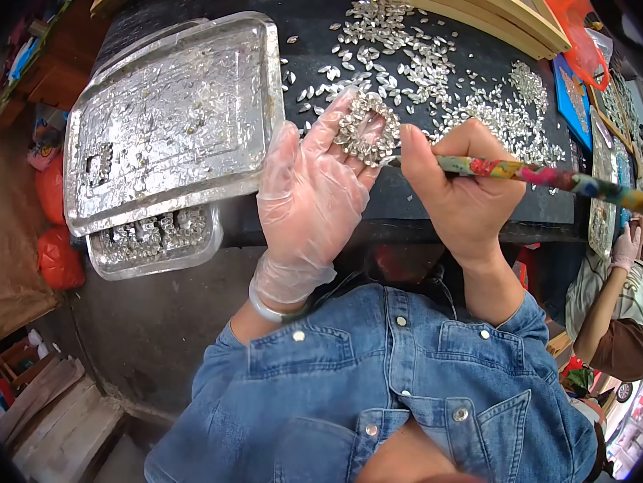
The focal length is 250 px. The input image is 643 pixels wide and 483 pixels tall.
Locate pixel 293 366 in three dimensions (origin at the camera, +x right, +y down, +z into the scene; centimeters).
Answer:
(-2.5, 11.3, 20.2)

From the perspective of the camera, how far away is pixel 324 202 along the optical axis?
190 mm

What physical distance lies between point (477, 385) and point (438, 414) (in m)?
0.055

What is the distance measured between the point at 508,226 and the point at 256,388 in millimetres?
335

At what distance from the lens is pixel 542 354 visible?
0.169 metres

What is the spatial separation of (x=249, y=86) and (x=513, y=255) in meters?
0.548

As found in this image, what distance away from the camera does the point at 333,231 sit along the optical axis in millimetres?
202

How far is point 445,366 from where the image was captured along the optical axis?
18.7cm

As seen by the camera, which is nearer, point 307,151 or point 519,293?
point 307,151

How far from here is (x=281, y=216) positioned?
163 mm

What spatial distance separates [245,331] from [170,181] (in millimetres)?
193

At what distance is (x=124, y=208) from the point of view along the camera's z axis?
0.195 meters

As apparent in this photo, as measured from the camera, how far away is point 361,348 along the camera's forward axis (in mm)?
219

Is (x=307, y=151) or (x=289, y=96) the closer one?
(x=307, y=151)

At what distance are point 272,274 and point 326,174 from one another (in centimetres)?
9.4

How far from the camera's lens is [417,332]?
0.760 feet

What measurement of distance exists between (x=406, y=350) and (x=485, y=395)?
0.091m

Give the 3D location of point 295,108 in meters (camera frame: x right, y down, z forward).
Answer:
(-0.025, -0.129, 0.214)

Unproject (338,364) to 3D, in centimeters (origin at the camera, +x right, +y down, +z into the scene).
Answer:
(1.6, 11.0, 20.2)

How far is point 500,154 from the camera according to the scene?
0.100 m
